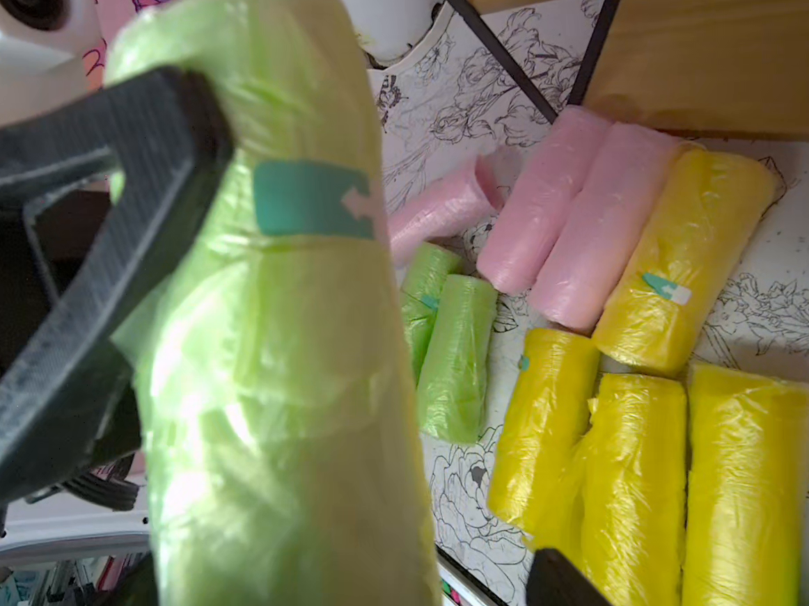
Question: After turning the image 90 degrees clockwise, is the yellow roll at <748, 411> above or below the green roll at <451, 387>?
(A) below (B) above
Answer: (A)

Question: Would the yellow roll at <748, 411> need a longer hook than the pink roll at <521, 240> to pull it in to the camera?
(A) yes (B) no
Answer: (B)

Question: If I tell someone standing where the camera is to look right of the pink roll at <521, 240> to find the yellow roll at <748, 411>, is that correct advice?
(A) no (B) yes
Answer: (B)

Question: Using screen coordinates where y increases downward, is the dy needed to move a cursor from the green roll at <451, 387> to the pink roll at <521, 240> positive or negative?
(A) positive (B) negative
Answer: (B)

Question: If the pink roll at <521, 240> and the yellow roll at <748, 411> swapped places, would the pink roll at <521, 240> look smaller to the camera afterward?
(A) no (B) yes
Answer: (A)

